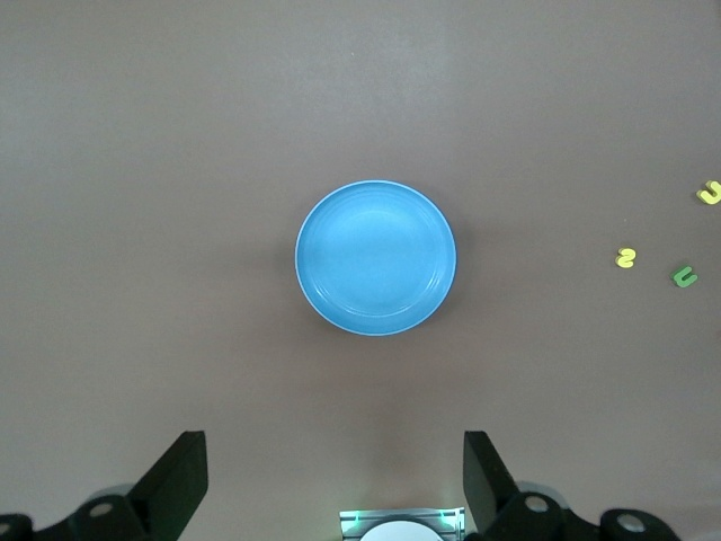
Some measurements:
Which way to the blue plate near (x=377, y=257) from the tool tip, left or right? right
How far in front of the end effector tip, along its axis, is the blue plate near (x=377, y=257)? 0.395 m
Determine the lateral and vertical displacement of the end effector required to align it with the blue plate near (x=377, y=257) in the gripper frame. right 0.027 m, then up 0.050 m
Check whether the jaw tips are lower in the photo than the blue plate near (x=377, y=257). yes
